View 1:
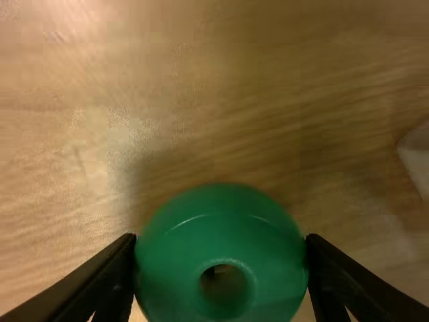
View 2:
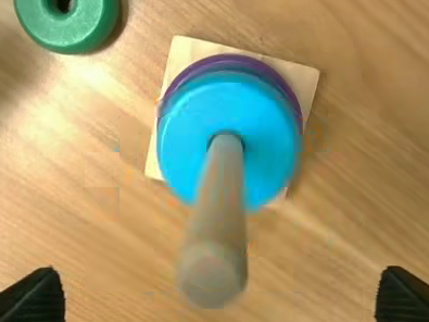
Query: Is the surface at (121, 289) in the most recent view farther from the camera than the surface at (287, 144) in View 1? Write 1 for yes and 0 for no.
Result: 1
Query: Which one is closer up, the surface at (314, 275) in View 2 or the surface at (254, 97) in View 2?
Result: the surface at (254, 97) in View 2
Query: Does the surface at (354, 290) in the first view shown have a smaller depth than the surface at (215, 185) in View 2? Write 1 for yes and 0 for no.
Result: 1
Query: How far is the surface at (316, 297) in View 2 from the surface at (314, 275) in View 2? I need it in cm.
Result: 1.6cm
